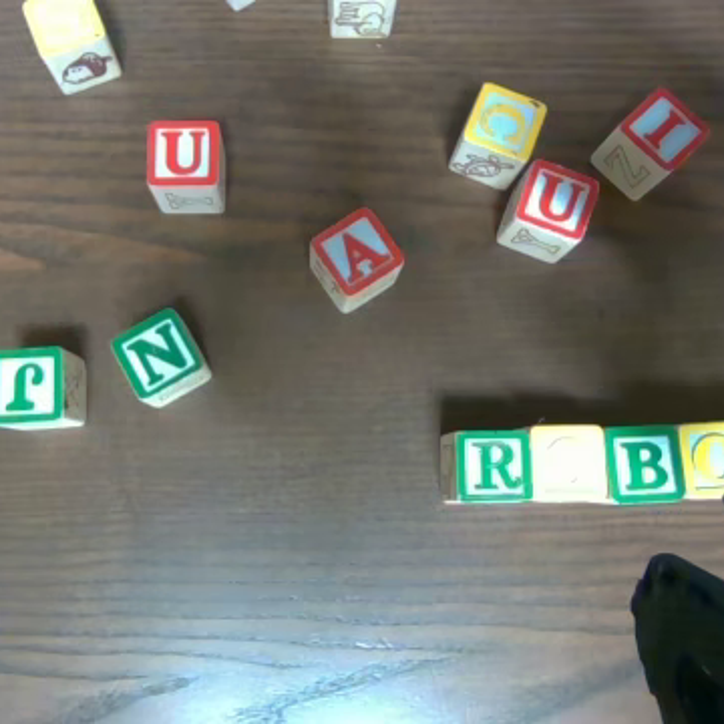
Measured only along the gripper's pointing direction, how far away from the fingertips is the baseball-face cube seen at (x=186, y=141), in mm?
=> 220 millimeters
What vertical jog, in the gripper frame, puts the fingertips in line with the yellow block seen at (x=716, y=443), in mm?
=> down by 72 millimeters
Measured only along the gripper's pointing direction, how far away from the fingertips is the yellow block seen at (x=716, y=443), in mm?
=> 149 millimeters
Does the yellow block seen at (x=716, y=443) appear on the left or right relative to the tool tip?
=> right
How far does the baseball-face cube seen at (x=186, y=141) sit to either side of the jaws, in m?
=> left by 0.052 meters
